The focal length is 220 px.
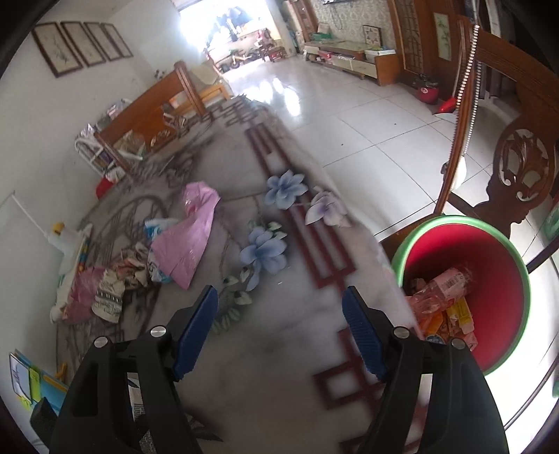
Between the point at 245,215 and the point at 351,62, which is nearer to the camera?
the point at 245,215

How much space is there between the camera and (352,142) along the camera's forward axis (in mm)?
1376

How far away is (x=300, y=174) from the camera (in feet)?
0.91

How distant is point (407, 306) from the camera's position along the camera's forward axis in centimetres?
16.4

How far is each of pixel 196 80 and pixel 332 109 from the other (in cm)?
204.9

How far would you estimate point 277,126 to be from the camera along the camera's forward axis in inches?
14.76

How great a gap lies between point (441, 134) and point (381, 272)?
5.510ft

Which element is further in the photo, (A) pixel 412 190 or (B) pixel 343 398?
(A) pixel 412 190

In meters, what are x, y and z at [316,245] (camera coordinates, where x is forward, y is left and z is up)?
(0.218, -0.037, -0.010)

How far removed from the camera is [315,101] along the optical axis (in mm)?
1891

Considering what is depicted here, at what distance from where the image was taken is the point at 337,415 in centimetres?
12.7

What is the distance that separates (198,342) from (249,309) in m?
0.13

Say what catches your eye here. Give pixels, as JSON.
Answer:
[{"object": "round bin", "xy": [516, 265]}, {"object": "crushed clear pinkish plastic bottle", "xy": [444, 286]}]

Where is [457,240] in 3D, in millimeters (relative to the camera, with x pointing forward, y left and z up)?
(263, -290, -7)

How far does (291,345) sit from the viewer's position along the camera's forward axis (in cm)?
17.5

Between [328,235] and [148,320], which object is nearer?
[328,235]

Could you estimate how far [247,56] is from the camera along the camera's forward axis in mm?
3628
